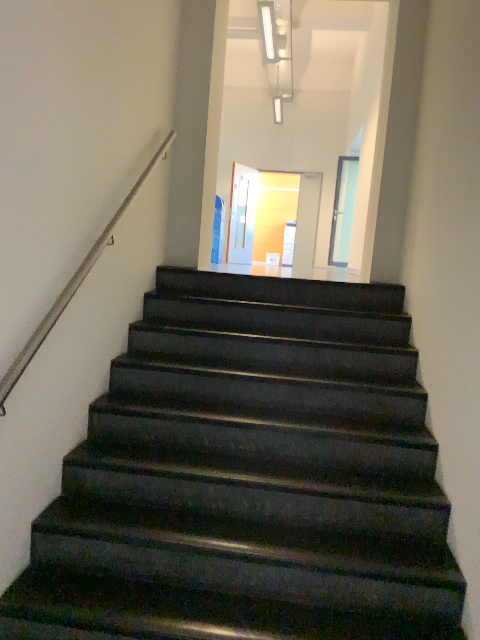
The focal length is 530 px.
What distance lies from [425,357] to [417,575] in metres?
1.09

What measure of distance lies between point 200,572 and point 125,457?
632 mm

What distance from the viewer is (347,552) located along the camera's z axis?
207cm

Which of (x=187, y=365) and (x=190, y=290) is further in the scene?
(x=190, y=290)

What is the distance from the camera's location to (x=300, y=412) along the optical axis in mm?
2676

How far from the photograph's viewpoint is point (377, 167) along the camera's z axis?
3.84 metres

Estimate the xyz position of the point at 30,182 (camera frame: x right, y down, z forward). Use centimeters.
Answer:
(-71, -44, 181)

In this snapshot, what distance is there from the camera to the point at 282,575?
200 centimetres

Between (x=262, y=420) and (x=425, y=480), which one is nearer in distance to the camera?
(x=425, y=480)

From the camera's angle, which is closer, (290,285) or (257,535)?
(257,535)

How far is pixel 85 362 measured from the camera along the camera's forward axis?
2.48 metres

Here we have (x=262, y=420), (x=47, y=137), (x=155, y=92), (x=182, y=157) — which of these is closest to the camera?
(x=47, y=137)

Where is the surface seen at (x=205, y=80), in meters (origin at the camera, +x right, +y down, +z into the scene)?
(-0.24, -1.65, 3.76)

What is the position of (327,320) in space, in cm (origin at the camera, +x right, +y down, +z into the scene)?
(54, 4, 327)

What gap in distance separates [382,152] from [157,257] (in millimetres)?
1757

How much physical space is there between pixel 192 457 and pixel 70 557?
2.17 feet

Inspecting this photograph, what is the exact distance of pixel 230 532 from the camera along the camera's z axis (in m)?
2.17

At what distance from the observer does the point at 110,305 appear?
2.76 meters

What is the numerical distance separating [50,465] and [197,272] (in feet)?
5.88

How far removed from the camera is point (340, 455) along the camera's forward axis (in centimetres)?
247

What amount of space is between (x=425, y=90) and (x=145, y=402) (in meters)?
2.42

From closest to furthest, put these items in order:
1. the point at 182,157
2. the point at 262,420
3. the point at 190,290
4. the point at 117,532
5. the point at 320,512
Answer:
the point at 117,532 → the point at 320,512 → the point at 262,420 → the point at 190,290 → the point at 182,157

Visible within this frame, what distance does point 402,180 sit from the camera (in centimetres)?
366
